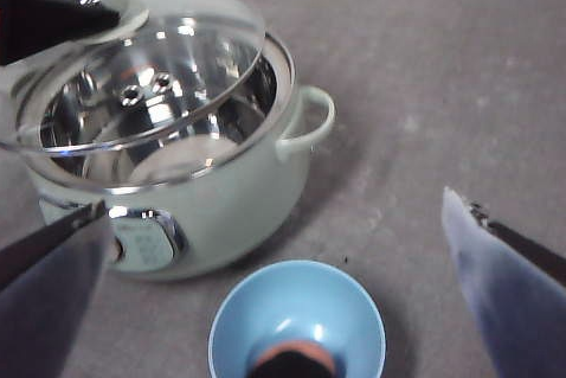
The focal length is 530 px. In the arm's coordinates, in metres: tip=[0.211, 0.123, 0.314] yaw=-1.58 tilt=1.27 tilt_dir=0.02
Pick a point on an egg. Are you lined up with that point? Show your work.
Egg: pixel (313, 348)
Where the gripper would land if it went straight down: below the picture
Error right in the picture ≈ 0.007 m
Error up in the picture ≈ 0.111 m
Picture right, in the arm's axes = (cos(yaw), sin(yaw)) = (cos(-1.58), sin(-1.58)) = (-0.009, -1.000)
Picture up, in the arm's axes = (-sin(yaw), cos(yaw)) = (1.000, -0.009)
Move = error right · picture right + error up · picture up = 0.007 · (-0.009, -1.000) + 0.111 · (1.000, -0.009) = (0.111, -0.008) m
Target = tip + move = (0.211, 0.123) + (0.111, -0.008) = (0.322, 0.115) m
Length of the move = √(0.111² + (-0.008)²) = 0.111 m
Lined up (within 0.02 m)? 0.111 ≥ 0.02, so no
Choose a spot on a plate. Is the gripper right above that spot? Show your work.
Plate: pixel (296, 327)
Where the gripper would land if it went straight down: below the picture
Error right in the picture ≈ -0.005 m
Error up in the picture ≈ 0.129 m
Picture right, in the arm's axes = (cos(yaw), sin(yaw)) = (cos(-1.58), sin(-1.58)) = (-0.009, -1.000)
Picture up, in the arm's axes = (-sin(yaw), cos(yaw)) = (1.000, -0.009)
Move = error right · picture right + error up · picture up = -0.005 · (-0.009, -1.000) + 0.129 · (1.000, -0.009) = (0.129, 0.004) m
Target = tip + move = (0.211, 0.123) + (0.129, 0.004) = (0.340, 0.127) m
Length of the move = √(0.129² + 0.004²) = 0.129 m
Lined up (within 0.02 m)? 0.129 ≥ 0.02, so no
